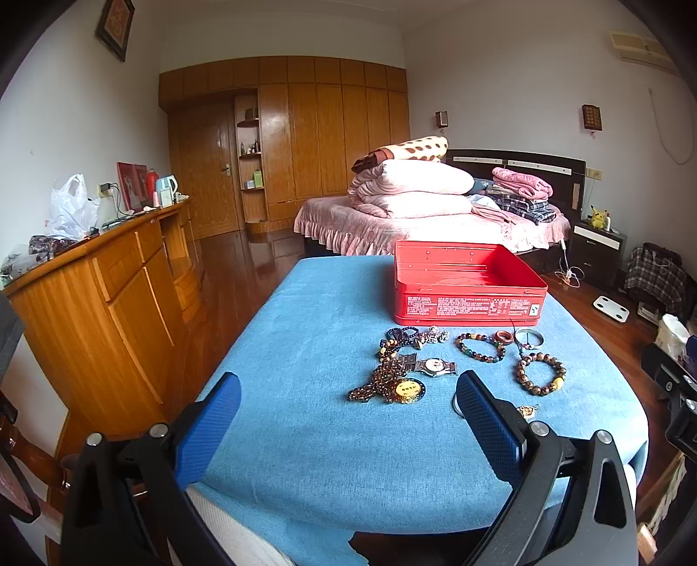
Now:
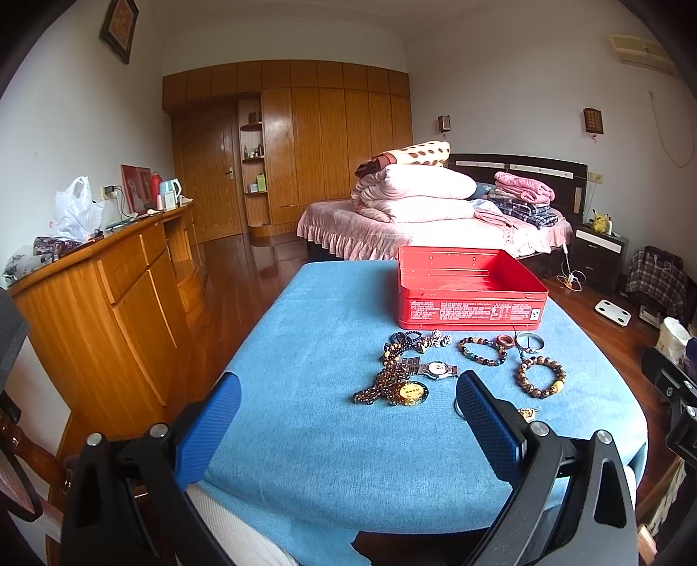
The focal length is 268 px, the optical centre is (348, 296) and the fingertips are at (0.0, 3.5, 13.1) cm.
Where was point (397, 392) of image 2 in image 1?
[393, 389]
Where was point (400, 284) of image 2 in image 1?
[397, 280]
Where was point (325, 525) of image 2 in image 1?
[320, 525]
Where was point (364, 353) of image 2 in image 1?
[360, 349]
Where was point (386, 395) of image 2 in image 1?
[382, 393]
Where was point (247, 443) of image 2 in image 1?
[240, 441]
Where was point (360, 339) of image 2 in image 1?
[356, 335]
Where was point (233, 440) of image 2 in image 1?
[226, 439]
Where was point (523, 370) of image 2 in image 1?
[522, 367]
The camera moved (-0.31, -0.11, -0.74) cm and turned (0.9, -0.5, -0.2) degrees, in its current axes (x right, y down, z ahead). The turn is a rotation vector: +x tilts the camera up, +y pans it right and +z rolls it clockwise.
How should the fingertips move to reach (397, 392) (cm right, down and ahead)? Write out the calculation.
Same point in image 1: (393, 389)
Lens distortion: small
With the camera's turn undone = (393, 389) rotated by (-0.9, 0.5, 0.2) degrees = (395, 394)
Parallax in x = 395 − 397 = -2 px, too small to triangulate
Depth ≈ 27.5 cm
Right of the camera ≈ 5.3 cm
Down from the camera ≈ 10.4 cm
From the fingertips = (right, down, depth) − fingertips = (5.3, 10.4, 27.5) − (0.0, 3.5, 13.1) = (5.3, 6.9, 14.4) cm
Between the fingers? no
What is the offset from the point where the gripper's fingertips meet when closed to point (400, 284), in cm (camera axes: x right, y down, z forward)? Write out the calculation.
Same point in image 1: (397, 280)
Lens distortion: small
With the camera's turn undone = (397, 280) rotated by (-0.9, 0.5, 0.2) degrees = (399, 284)
Parallax in x = 399 − 400 = -1 px, too small to triangulate
Depth ≈ 38.4 cm
Right of the camera ≈ 7.6 cm
Down from the camera ≈ -1.7 cm
From the fingertips = (right, down, depth) − fingertips = (7.6, -1.7, 38.4) − (0.0, 3.5, 13.1) = (7.6, -5.2, 25.3) cm
Between the fingers? no
